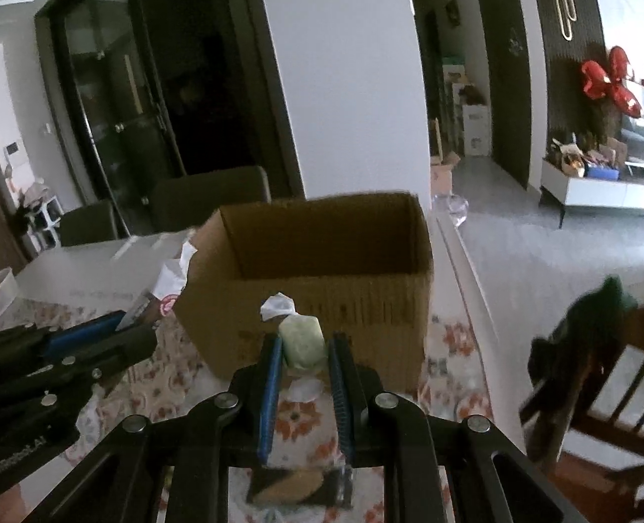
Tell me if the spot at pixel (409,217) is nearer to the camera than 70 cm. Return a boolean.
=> True
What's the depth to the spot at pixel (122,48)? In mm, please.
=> 1124 mm from the camera.
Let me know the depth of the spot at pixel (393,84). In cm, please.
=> The camera is 109.1 cm from the spot at pixel (393,84).
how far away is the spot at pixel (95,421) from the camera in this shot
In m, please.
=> That's 0.276 m.
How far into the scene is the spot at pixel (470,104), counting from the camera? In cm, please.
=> About 275.3 cm from the camera.
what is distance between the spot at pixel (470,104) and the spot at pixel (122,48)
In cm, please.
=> approx 320.9 cm
